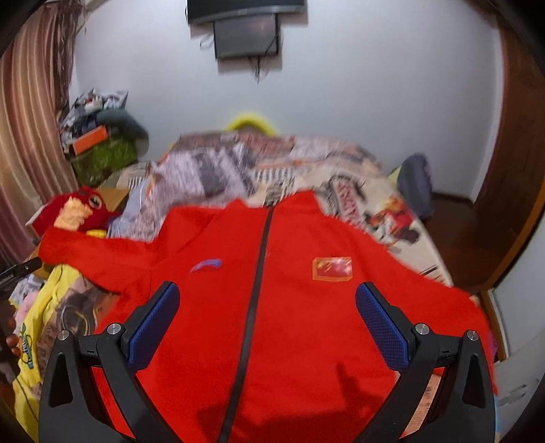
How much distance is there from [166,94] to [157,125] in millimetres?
276

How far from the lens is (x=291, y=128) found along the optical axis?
1314 mm

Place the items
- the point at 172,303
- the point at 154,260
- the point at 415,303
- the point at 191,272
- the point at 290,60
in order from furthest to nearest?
the point at 290,60 > the point at 154,260 > the point at 191,272 > the point at 415,303 > the point at 172,303

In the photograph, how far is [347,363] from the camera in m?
0.194

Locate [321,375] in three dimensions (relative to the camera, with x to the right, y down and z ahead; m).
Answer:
(0.064, 0.171, 0.187)

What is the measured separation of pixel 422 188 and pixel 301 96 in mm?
1004

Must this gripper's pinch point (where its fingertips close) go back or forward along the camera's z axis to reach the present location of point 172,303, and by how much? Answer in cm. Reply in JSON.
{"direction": "back", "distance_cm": 3.2}

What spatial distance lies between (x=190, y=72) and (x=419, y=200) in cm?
176.9

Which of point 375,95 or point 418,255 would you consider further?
point 375,95

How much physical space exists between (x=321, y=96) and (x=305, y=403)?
1444mm

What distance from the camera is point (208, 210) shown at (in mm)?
465

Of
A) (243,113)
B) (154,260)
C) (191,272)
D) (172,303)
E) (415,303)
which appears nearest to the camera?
(172,303)

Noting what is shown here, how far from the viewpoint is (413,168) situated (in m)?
1.123

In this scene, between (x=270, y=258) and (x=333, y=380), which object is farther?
(x=270, y=258)

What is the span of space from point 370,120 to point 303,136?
0.824m

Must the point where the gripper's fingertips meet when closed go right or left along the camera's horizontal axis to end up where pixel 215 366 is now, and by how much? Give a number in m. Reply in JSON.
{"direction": "left", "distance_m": 0.062}

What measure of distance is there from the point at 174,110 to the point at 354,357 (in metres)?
1.694

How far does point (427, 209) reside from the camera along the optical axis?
1.093 meters

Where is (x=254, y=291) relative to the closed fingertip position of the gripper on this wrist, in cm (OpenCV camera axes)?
(-1.7, 6.0, 16.5)

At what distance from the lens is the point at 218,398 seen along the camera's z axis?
16.8 centimetres

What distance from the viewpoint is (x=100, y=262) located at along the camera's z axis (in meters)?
0.354

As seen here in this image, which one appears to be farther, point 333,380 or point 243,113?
point 243,113

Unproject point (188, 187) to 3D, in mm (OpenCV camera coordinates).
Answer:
(-210, -104, 541)

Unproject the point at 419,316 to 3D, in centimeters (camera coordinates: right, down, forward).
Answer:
(23.7, 14.1, 23.4)

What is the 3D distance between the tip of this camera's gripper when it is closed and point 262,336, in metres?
0.152

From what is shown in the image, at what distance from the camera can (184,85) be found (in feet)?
3.824

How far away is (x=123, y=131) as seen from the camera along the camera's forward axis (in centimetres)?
123.9
